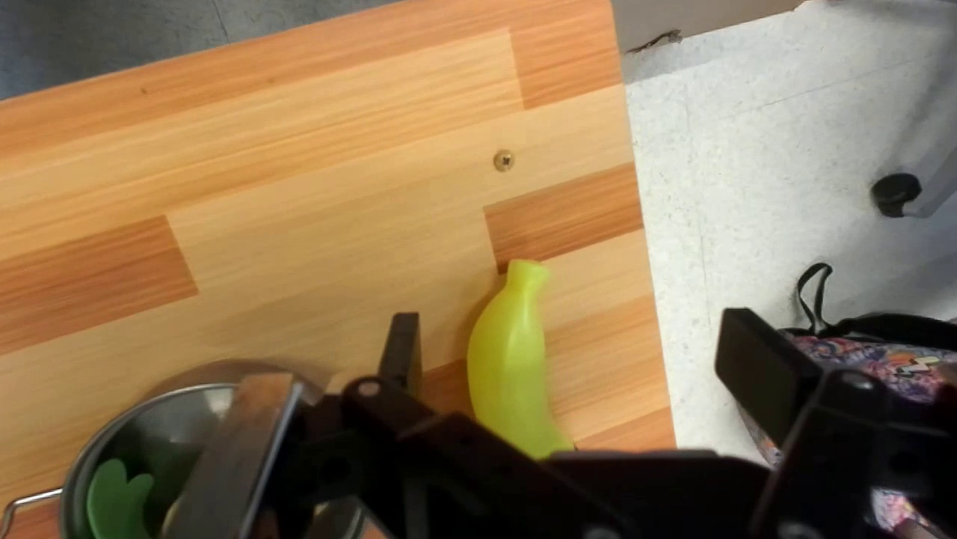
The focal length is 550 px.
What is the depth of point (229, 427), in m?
0.097
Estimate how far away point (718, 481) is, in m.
0.087
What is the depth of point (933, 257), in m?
0.988
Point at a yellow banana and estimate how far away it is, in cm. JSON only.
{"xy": [510, 366], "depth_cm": 22.3}
